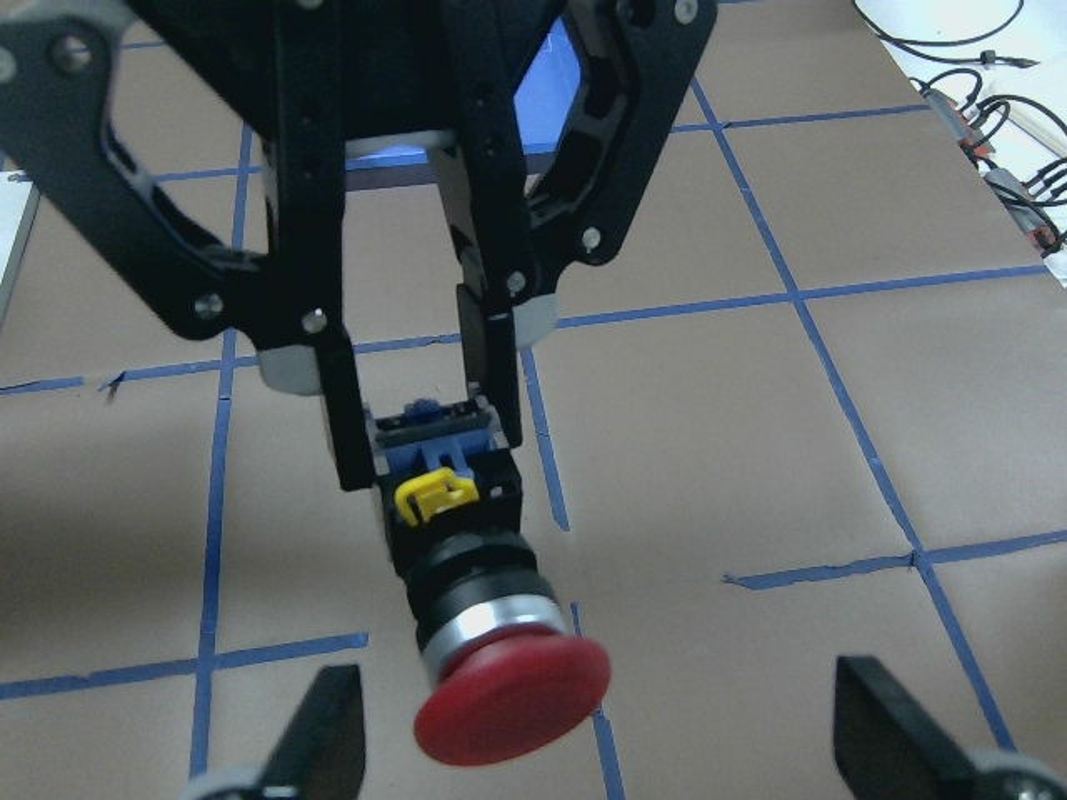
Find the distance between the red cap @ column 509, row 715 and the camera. About 16.4 centimeters.
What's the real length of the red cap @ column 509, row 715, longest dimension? About 4.4 centimeters.
